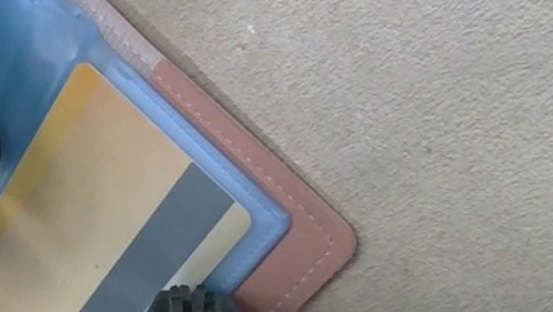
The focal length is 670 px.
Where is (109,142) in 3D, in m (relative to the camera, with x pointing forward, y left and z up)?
(0.153, 0.039, 0.003)

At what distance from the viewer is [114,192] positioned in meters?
0.155

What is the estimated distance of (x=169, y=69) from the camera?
14.8 centimetres

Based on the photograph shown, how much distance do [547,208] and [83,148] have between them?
0.329 ft

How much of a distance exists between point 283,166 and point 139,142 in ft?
0.111

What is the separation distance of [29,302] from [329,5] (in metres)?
0.111

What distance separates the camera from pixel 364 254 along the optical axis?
142 mm

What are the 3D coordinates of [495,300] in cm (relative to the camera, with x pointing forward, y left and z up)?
(13.3, -4.1, -2.8)

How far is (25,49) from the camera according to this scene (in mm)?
157

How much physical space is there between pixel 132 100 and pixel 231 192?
0.031m

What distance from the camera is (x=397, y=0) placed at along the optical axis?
0.127 m

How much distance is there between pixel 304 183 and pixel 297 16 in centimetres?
3.5

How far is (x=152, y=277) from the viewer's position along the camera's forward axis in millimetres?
156

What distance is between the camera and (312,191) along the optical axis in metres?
0.142

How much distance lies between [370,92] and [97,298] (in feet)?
0.281

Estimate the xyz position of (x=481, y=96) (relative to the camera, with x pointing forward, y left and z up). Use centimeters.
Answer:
(12.5, -3.7, 1.1)

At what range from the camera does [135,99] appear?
149 mm

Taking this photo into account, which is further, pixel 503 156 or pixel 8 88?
pixel 8 88

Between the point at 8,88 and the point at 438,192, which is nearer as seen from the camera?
the point at 438,192

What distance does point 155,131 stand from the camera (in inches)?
5.85
